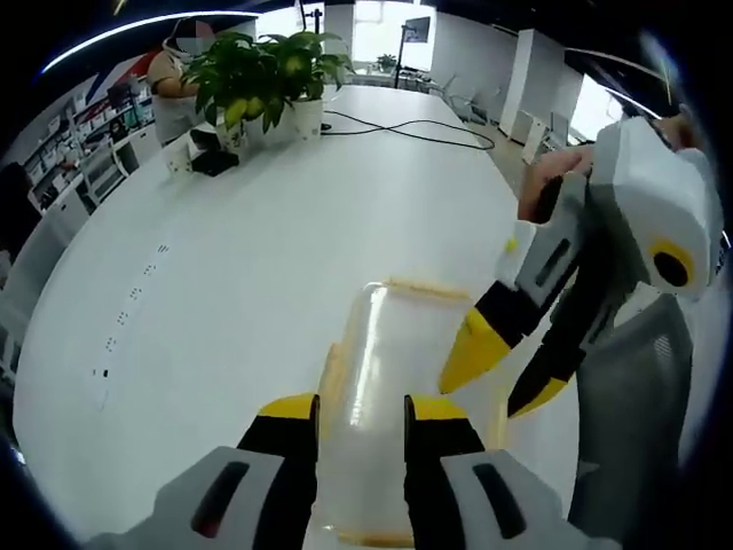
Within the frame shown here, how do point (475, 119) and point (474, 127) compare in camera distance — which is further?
point (474, 127)

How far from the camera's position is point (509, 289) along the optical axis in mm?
96

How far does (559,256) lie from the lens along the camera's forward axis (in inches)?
3.21

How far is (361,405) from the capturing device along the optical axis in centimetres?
18.8

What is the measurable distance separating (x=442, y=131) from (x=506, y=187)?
34.1 centimetres

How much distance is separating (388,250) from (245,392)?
0.22m

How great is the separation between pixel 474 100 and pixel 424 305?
143.17 inches

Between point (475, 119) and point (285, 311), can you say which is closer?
point (285, 311)

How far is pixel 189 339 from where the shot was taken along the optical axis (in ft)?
0.68

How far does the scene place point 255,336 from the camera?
21.9 cm

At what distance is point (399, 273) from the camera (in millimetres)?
274

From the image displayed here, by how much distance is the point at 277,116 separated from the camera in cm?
39.6

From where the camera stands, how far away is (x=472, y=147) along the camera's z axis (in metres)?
0.57

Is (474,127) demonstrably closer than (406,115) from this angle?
No

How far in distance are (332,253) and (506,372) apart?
238mm

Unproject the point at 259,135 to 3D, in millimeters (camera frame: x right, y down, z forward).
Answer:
(-237, -345, 450)

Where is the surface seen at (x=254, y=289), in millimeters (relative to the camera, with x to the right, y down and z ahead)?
(-118, 5, 250)
